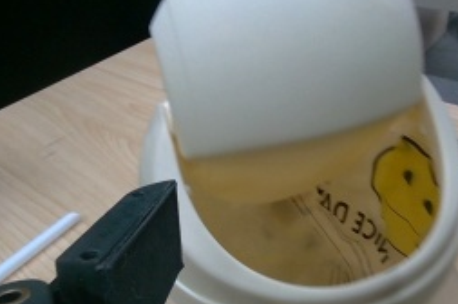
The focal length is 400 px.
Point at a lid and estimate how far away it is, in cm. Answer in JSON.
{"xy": [285, 37], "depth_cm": 11.1}
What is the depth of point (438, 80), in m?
1.58
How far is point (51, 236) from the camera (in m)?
0.34
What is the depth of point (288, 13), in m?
0.11
